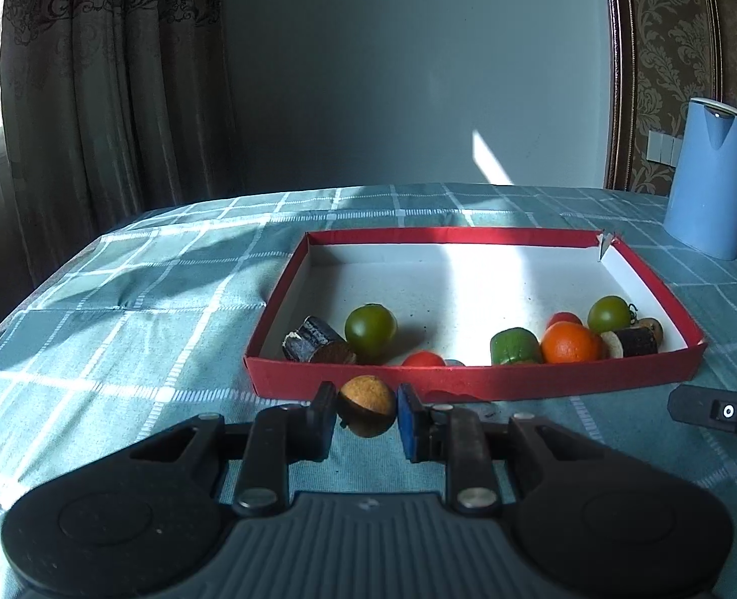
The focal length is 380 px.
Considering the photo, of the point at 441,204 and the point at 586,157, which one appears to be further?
the point at 586,157

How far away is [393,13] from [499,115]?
1.442ft

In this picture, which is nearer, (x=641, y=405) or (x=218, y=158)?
(x=641, y=405)

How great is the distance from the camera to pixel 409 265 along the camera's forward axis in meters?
0.348

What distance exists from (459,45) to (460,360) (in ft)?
3.333

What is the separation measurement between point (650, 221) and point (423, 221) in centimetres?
39.3

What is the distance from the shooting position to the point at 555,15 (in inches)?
29.01

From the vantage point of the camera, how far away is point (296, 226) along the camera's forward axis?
1.515ft

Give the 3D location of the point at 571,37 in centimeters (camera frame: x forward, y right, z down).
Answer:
(75.7, 57.8, -74.6)

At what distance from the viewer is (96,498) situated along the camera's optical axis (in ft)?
0.160

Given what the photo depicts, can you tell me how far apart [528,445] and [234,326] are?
253 mm

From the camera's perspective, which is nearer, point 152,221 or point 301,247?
point 301,247

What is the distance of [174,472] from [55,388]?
26.3 centimetres

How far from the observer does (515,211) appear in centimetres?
47.5

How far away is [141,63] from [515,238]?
0.977m

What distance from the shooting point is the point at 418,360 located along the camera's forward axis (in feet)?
0.679

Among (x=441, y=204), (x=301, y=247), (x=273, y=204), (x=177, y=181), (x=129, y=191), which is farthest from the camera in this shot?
(x=177, y=181)

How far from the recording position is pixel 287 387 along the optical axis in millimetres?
208

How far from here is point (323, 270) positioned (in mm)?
351

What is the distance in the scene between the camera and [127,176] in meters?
0.759

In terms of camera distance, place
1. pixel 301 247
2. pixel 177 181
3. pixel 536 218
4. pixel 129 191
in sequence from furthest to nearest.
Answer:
1. pixel 177 181
2. pixel 129 191
3. pixel 536 218
4. pixel 301 247

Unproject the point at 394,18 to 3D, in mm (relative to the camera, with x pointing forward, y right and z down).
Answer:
(875, 76, -824)

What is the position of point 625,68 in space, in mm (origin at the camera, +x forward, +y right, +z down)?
(675, 683, -616)
